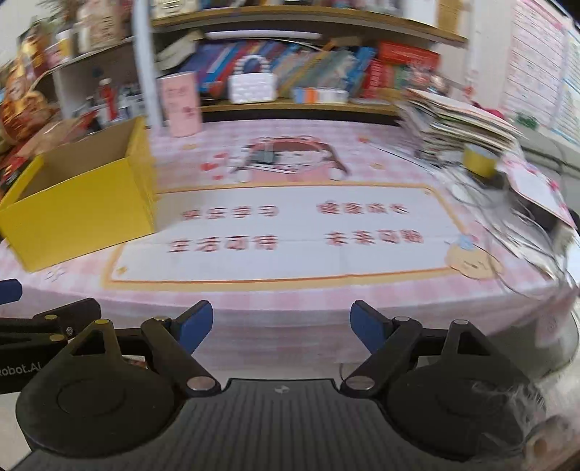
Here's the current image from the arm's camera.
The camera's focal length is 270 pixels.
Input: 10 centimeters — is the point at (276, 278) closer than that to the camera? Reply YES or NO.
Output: NO.
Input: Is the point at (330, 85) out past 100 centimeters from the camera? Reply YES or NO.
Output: NO.
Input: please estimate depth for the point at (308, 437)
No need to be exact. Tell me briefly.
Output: 4 centimeters.
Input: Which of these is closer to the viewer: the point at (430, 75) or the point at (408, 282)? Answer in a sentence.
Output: The point at (408, 282) is nearer the lens.
